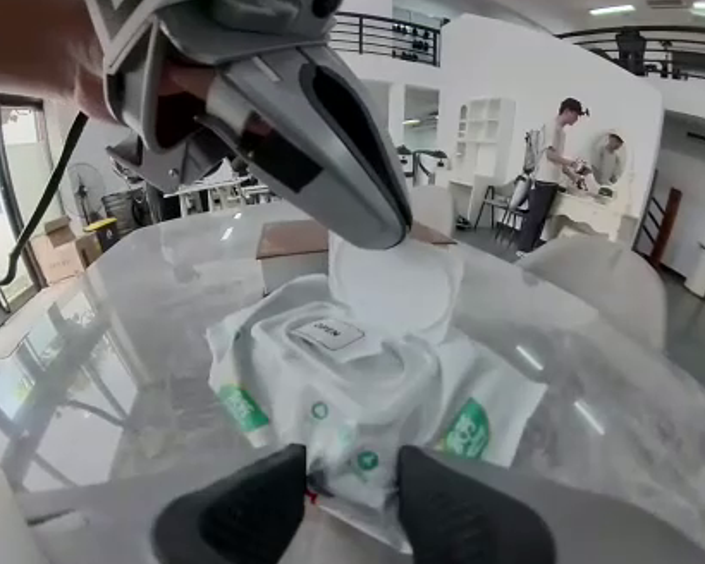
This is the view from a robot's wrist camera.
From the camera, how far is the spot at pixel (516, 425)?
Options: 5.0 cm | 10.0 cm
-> 10.0 cm
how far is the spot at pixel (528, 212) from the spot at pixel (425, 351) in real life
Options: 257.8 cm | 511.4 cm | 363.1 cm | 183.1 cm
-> 363.1 cm
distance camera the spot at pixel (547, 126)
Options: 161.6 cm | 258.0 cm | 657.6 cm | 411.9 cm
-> 258.0 cm
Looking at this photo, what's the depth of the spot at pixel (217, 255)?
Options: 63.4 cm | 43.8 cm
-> 43.8 cm
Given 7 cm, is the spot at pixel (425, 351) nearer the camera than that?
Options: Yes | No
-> No
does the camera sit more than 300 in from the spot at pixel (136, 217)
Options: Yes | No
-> No
